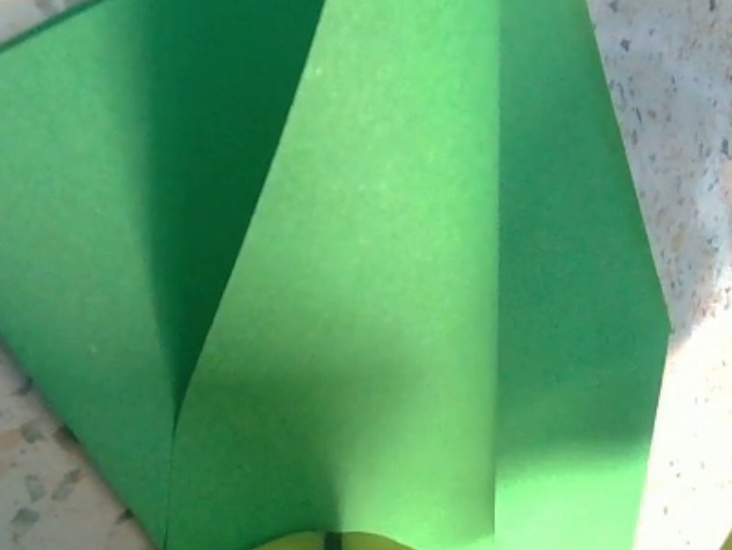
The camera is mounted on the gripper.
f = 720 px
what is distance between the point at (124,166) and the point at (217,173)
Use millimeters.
My estimate is 10 mm.
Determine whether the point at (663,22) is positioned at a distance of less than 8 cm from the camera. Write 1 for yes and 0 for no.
0
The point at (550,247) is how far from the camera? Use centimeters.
About 11.5 cm from the camera.
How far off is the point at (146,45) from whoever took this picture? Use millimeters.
It's 65 mm away.
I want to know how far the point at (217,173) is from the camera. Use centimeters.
That's 7.2 cm.
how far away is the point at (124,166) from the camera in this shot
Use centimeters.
I'd say 6.5 cm.
